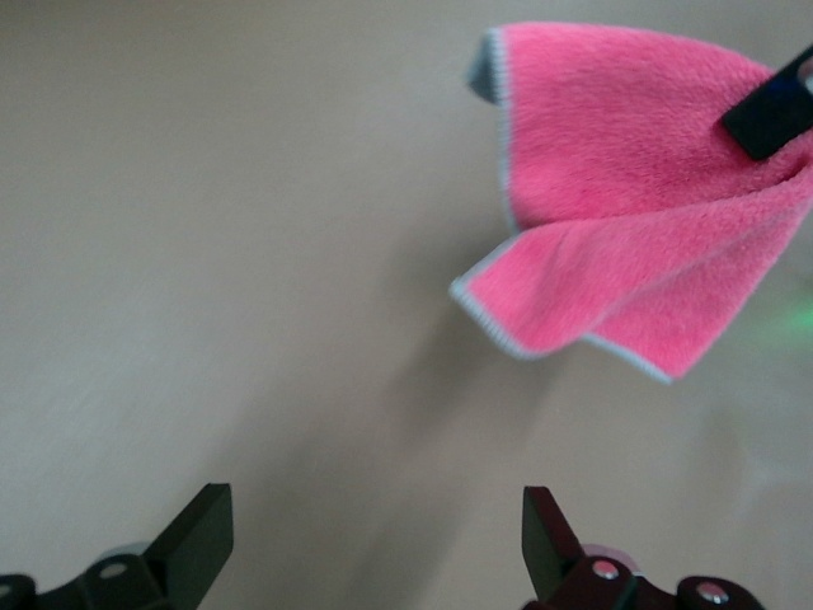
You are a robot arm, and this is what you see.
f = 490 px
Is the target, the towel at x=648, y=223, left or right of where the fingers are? The answer is right.
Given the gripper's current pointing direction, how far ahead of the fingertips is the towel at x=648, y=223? 31 mm from the fingertips.
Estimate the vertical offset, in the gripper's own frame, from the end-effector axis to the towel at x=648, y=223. Move the gripper 93 mm up.
